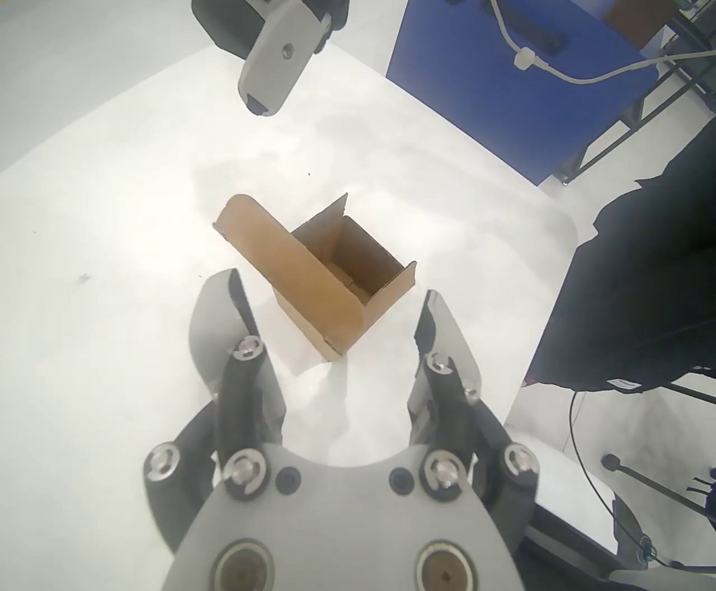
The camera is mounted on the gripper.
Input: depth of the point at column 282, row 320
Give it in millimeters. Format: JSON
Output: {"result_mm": 263}
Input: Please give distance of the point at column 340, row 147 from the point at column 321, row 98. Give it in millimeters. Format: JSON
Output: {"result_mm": 91}
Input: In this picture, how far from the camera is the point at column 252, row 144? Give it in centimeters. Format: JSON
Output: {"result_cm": 32.1}
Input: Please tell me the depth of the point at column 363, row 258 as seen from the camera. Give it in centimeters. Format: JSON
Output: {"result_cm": 23.7}
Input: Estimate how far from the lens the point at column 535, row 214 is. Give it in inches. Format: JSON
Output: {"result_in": 14.5}
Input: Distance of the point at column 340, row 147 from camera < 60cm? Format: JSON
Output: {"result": true}
